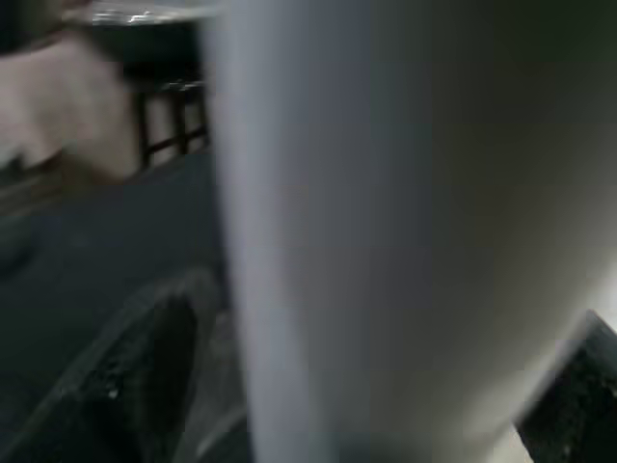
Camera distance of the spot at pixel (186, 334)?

approx. 80 mm

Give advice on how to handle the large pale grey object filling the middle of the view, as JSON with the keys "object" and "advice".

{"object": "large pale grey object", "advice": "Back the camera away for a clearer view before trying to grip it, and move slowly to avoid bumping it."}

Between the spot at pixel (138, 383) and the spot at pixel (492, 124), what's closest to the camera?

the spot at pixel (492, 124)

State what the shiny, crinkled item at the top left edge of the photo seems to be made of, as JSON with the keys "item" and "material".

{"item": "shiny crinkled item at the top left edge", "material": "possibly clear plastic film or foil"}

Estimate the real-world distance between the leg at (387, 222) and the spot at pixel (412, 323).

approx. 16 mm

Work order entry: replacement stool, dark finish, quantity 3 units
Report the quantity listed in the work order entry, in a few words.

3 units

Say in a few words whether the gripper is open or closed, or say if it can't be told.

Can't tell from this view

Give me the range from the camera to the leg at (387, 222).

approx. 49 mm

